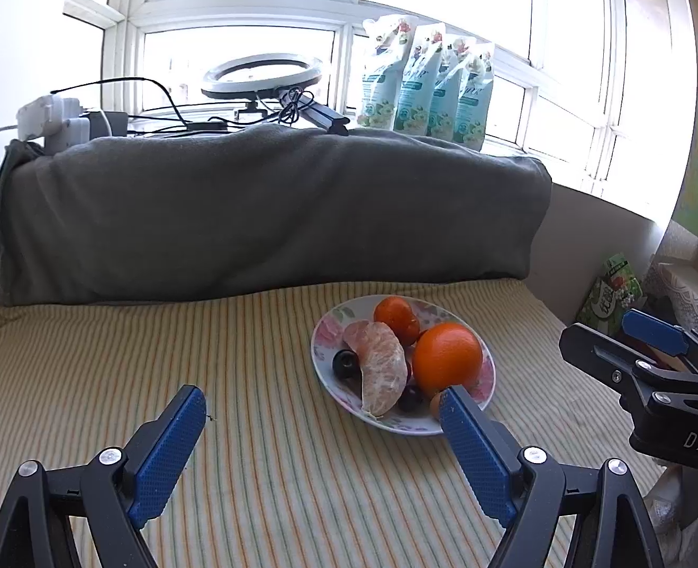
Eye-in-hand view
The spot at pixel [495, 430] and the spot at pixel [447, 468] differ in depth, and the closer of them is the spot at pixel [495, 430].
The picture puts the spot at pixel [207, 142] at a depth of 0.257 metres.
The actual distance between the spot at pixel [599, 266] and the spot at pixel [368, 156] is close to 0.673 metres.
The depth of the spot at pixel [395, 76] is 0.447 metres.
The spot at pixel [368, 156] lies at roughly 0.337 metres from the camera.
